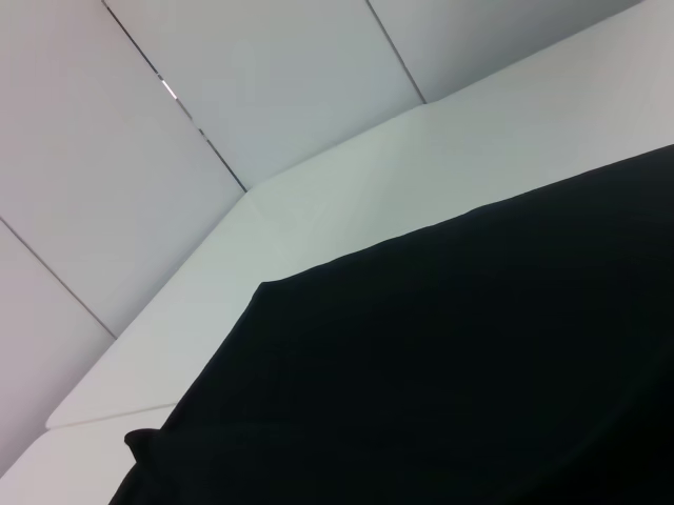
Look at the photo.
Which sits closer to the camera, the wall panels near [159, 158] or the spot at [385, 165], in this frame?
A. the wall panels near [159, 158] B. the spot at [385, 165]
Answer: B. the spot at [385, 165]
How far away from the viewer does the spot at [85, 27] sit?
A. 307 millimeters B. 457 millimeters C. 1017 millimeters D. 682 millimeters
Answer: C. 1017 millimeters
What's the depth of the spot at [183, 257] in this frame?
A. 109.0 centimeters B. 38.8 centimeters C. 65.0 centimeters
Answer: A. 109.0 centimeters
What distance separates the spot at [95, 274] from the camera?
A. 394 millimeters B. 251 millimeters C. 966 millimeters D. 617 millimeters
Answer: C. 966 millimeters
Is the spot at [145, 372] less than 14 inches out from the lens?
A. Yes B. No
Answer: B. No
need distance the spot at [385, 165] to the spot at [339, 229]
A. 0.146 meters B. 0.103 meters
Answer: A. 0.146 meters
